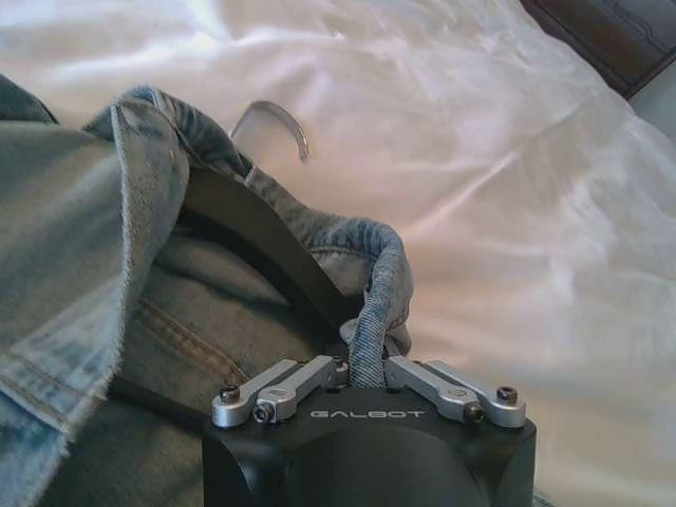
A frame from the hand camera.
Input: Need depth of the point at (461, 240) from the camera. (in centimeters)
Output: 32.8 cm
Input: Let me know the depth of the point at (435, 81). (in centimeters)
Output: 49.1 cm
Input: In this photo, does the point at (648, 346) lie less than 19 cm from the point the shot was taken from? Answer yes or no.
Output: no
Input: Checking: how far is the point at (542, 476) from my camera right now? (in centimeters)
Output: 24.4 cm
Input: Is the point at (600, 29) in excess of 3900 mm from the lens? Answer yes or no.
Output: no
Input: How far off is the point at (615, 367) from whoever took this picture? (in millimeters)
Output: 322 mm
